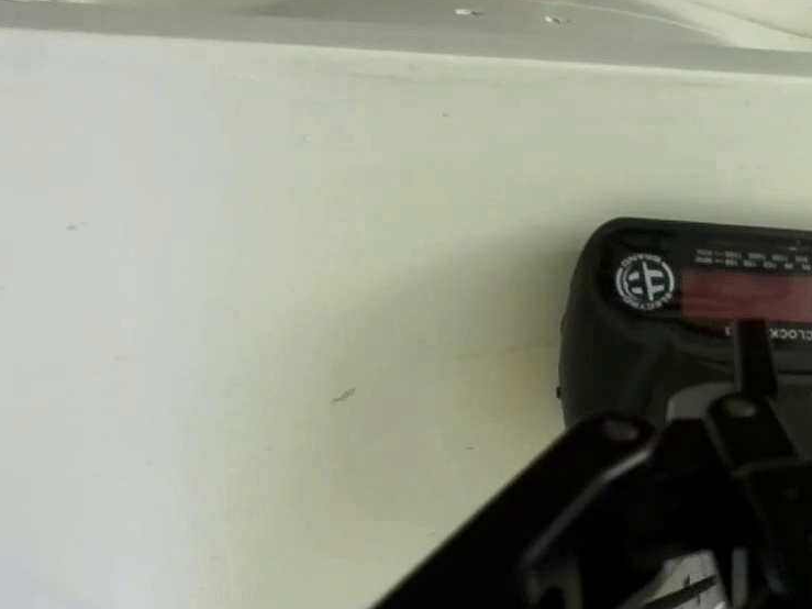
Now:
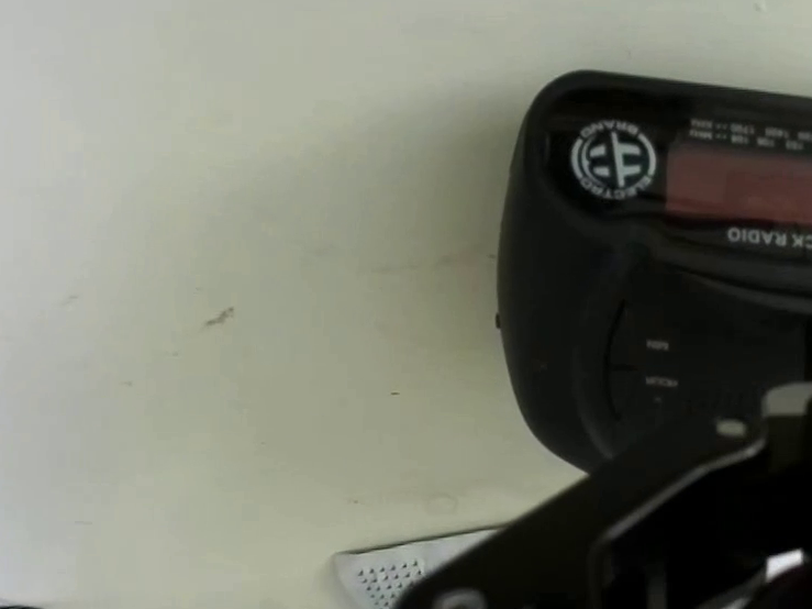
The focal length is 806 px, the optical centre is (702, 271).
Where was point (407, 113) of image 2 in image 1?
[491, 246]
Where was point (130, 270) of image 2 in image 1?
[280, 364]
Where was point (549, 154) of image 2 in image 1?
[600, 278]
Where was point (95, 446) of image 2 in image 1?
[238, 498]
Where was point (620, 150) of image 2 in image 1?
[649, 274]
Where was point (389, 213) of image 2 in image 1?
[474, 316]
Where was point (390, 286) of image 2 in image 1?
[472, 368]
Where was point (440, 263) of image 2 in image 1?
[509, 350]
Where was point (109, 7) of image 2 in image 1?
[287, 184]
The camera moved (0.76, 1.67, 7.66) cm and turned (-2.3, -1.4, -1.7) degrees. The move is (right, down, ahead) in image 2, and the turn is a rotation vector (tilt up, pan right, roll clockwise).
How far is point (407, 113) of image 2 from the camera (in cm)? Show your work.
In image 1: (491, 246)
Lens distortion: small
With the camera's turn undone = (491, 246) rotated by (2.3, 1.4, 1.7) degrees = (513, 208)
Parallax in x = 513 - 407 = 106 px
Pixels from centre = 513 - 702 = -189 px
Depth = (focal length * move right - pixels from centre * move ahead) / parallax = (806 * 0.76 - (-189) * 7.66) / 106 = (612.56 - (-1447.74)) / 106 = 2060.3 / 106 = 19.4 cm
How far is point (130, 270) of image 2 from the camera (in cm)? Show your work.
In image 1: (280, 364)
Lens distortion: small
With the camera's turn undone = (280, 364) rotated by (2.3, 1.4, 1.7) degrees = (304, 318)
Parallax in x = 304 - 130 = 174 px
Pixels from centre = 304 - 702 = -398 px
Depth = (focal length * move right - pixels from centre * move ahead) / parallax = (806 * 0.76 - (-398) * 7.66) / 174 = (612.56 - (-3048.68)) / 174 = 3661.24 / 174 = 21.0 cm
